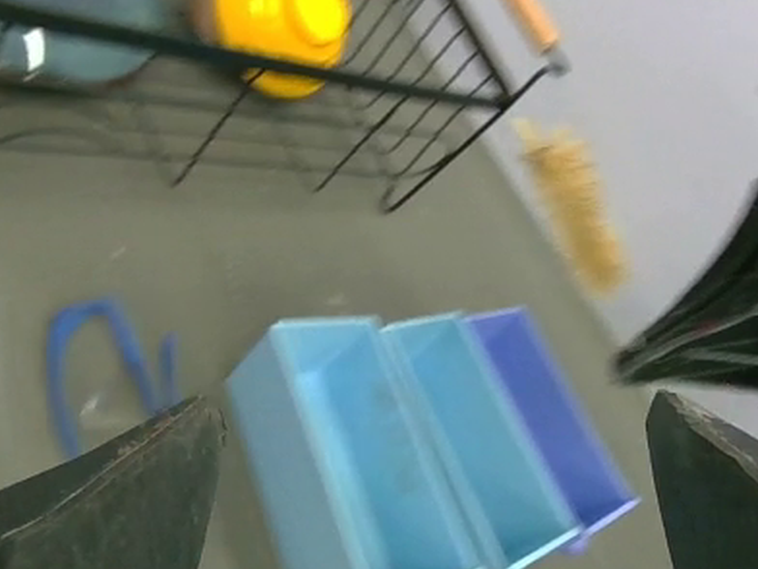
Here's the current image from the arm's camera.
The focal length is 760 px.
(1) With sorted(objs, key=lambda o: -o.x), would the purple-blue bin at (583, 469) appear before or after a detection at the image's centre column?
[1] after [2] before
Solution: [2]
(2) Does a leftward nudge carry the brush at (561, 169) toward the centre or away from the centre of the image?
[1] away from the centre [2] toward the centre
Solution: [2]
(3) Want the brush at (561, 169) farther from the image centre? Push it from which side, left or right?
[1] left [2] right
Solution: [1]
